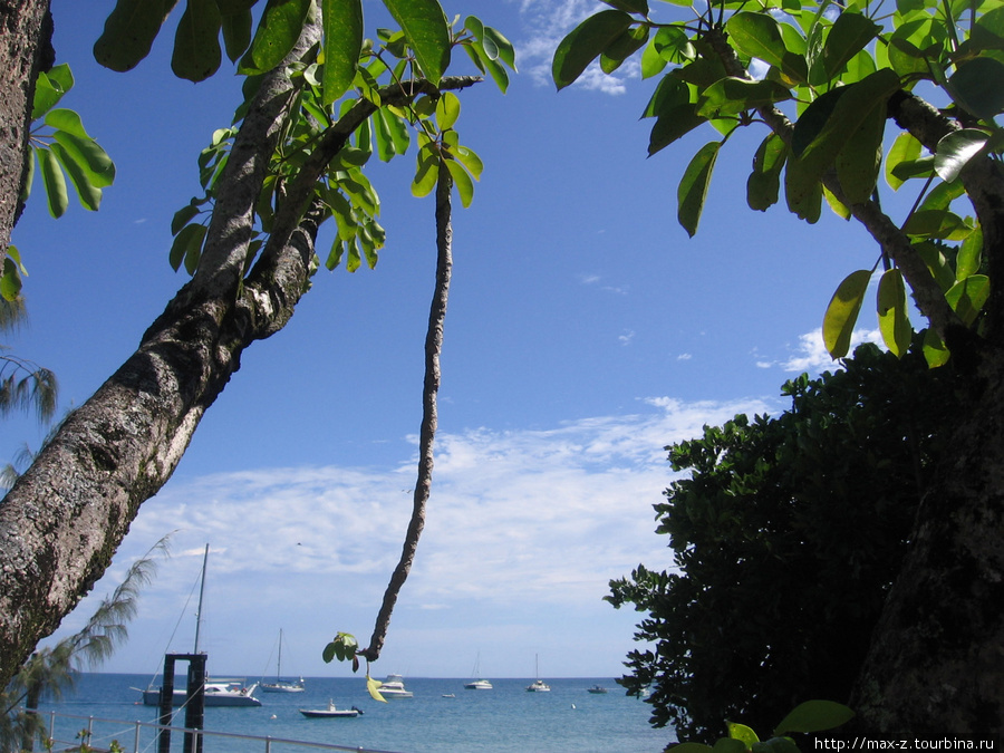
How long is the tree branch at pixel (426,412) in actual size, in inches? Probably 64.7in.
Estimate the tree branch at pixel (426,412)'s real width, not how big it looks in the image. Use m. 0.045m or so.
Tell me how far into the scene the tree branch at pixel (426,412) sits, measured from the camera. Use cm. It's 299.2cm away.
